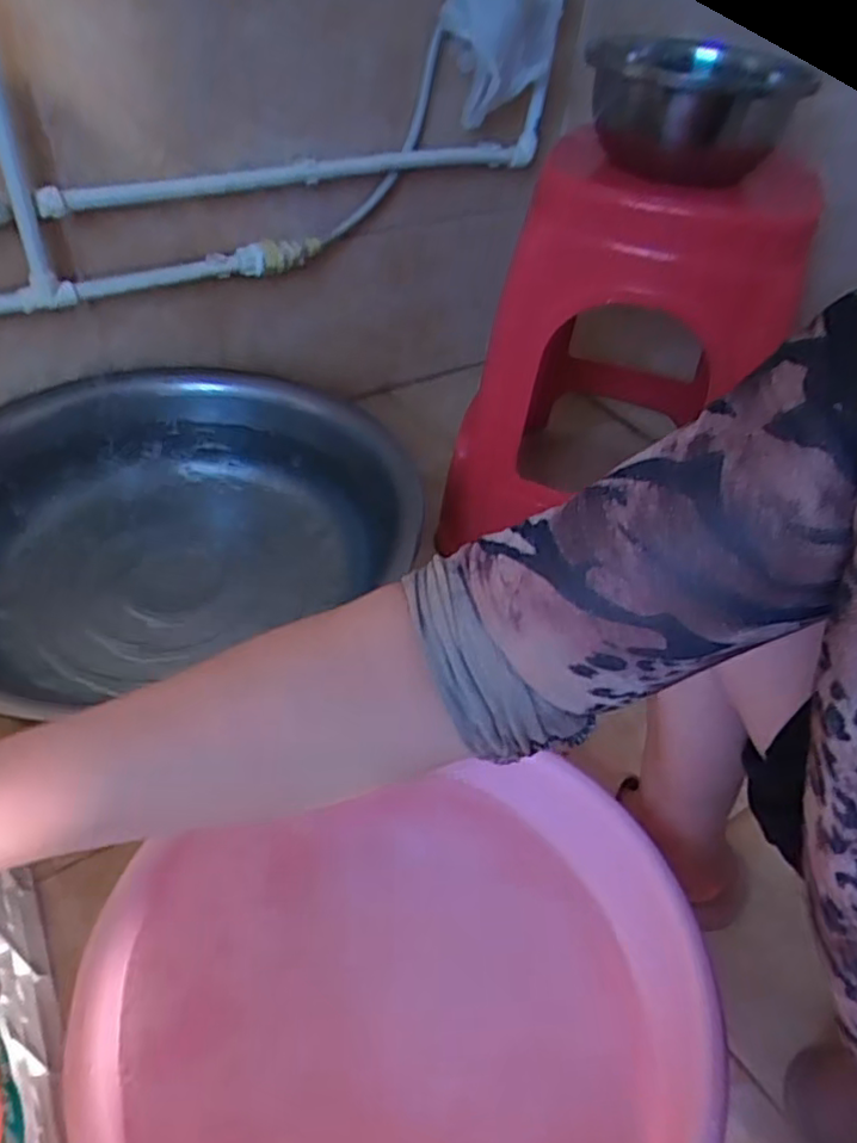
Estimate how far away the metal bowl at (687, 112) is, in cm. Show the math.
Edges: (586, 60), (819, 86)
True size ≈ 24.5 cm
Apparent size = √((819 − 586)² + (86 − 60)²) = 234 px
Focal length ≈ 750 px
Depth = focal length × true size ÷ apparent size = 750 × 24.5 ÷ 234 = 78.5 cm
